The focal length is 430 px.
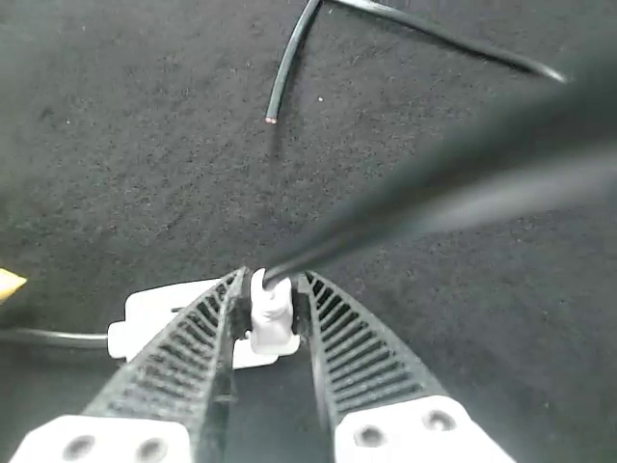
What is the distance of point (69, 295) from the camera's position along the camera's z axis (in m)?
0.17

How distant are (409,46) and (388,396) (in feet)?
0.61

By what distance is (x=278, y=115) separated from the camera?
8.04 inches

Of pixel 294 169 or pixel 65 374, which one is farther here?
pixel 294 169

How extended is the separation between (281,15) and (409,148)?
0.10 m

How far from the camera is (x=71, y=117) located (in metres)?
0.20

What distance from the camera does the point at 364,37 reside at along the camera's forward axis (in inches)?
8.70

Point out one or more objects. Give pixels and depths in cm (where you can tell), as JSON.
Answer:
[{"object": "white outlet socket", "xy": [159, 313]}, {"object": "white two-prong plug", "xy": [271, 313], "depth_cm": 12.1}]

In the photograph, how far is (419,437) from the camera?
0.247 ft

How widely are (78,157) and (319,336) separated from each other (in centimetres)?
15.0

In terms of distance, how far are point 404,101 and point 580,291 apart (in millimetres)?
113

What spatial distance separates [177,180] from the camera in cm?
19.1

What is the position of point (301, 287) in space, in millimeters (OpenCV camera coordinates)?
(-4, 16, 125)

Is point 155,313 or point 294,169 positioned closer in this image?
point 155,313

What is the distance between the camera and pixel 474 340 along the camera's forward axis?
17.0cm

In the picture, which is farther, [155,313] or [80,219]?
[80,219]

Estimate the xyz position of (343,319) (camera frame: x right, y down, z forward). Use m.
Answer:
(0.007, 0.022, 0.108)

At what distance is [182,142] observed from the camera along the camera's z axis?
19.8 centimetres
